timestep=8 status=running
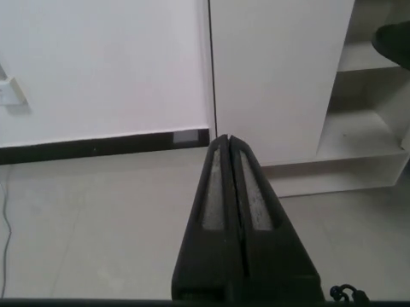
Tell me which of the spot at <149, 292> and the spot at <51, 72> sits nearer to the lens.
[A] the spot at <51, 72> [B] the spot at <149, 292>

[B] the spot at <149, 292>

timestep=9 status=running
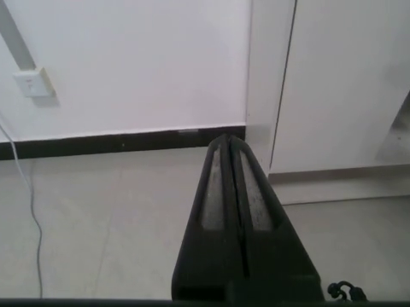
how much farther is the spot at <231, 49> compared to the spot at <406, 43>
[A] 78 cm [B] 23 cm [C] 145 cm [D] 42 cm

[B] 23 cm

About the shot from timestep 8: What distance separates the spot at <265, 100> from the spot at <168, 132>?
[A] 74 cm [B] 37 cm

[B] 37 cm

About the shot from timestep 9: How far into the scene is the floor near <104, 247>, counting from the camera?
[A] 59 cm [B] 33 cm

[A] 59 cm

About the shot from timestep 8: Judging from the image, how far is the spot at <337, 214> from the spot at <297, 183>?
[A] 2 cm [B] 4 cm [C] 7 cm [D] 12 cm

[D] 12 cm

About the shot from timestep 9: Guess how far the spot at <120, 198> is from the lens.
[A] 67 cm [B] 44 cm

[A] 67 cm

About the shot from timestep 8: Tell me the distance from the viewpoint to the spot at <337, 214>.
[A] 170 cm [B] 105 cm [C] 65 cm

[C] 65 cm

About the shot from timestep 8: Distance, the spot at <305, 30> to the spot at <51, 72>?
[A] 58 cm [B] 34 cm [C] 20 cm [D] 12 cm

[A] 58 cm

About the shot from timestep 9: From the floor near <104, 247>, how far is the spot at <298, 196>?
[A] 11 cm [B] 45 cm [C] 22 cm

[B] 45 cm

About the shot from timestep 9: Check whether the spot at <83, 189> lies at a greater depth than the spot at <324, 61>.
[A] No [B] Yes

[B] Yes

